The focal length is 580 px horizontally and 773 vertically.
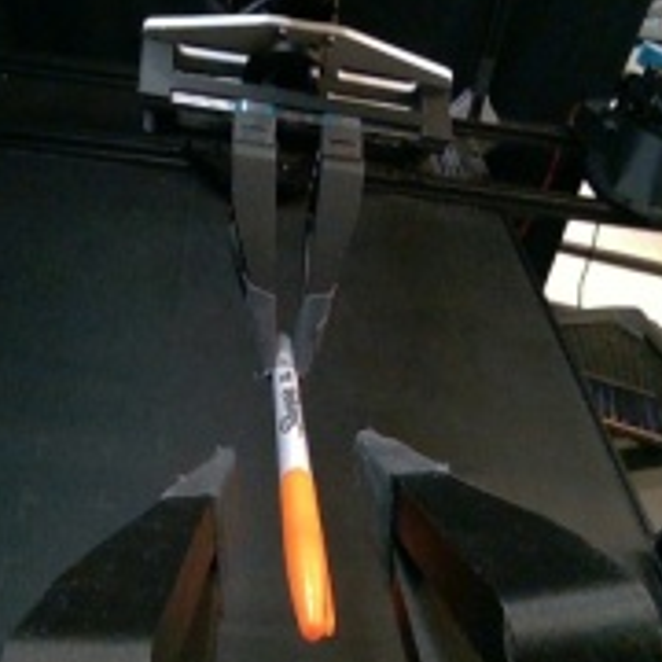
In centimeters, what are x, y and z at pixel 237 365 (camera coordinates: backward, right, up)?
(-51.0, -8.4, -2.4)

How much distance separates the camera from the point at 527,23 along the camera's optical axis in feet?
2.956

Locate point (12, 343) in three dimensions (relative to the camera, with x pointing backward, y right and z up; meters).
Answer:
(-0.477, -0.276, -0.008)

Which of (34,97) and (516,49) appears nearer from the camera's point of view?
(34,97)

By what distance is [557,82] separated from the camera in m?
0.950

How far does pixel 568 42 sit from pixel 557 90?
0.055m

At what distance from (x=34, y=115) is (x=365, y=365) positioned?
51.7cm

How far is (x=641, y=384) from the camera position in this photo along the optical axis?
0.896m

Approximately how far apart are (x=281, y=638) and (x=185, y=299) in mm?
280

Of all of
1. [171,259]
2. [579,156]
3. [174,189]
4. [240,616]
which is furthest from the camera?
[579,156]

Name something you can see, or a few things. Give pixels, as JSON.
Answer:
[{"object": "orange cap", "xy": [303, 560]}]

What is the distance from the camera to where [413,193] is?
76.5 centimetres

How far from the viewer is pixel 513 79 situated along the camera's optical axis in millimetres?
937

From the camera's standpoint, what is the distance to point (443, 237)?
712 millimetres

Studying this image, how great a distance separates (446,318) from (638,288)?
6.634ft

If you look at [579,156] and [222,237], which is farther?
[579,156]

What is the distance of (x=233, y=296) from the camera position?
0.572m

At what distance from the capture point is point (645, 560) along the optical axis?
0.458 metres
